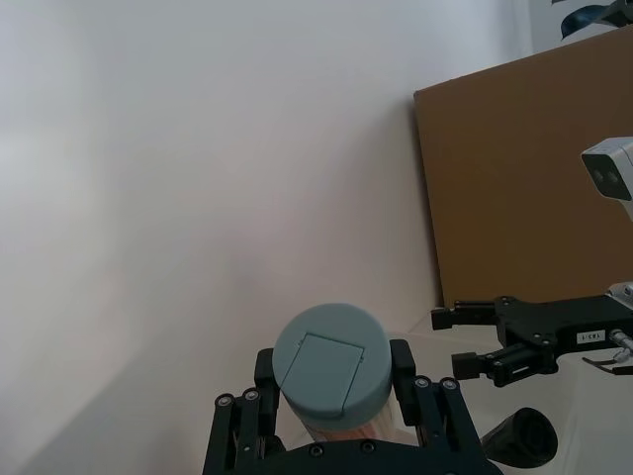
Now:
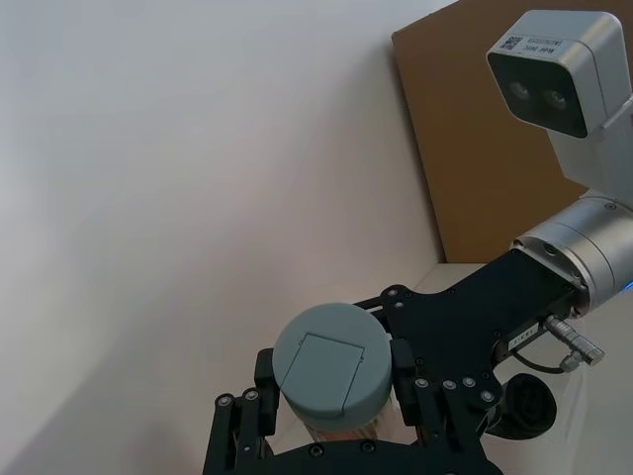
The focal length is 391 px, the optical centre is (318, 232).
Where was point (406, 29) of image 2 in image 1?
[429, 89]
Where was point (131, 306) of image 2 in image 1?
[163, 309]
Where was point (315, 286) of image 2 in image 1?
hidden
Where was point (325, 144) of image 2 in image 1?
[348, 183]
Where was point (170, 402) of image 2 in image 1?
[184, 408]
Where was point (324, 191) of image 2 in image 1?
[342, 226]
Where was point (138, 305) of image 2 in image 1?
[170, 309]
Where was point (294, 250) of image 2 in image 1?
[310, 277]
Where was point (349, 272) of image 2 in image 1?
[356, 305]
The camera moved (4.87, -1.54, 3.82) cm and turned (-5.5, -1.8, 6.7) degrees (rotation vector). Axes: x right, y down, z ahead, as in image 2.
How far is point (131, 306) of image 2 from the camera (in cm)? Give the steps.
Same point in image 1: (163, 309)
Lens distortion: small
Without the rotation = (163, 309) rotated by (5.5, 1.8, -6.7) degrees = (187, 286)
Parallax in x = 187 - 131 = 56 px
Pixels from centre = 187 - 318 = -131 px
Depth = (focal length * move right - pixels from centre * move ahead) / parallax = (391 * 4.87 - (-131) * 3.82) / 56 = (1904.17 - (-500.42)) / 56 = 2404.59 / 56 = 42.9 cm
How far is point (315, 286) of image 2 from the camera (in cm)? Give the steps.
Same point in image 1: hidden, so can't triangulate
Depth by eye: about 63.2 cm
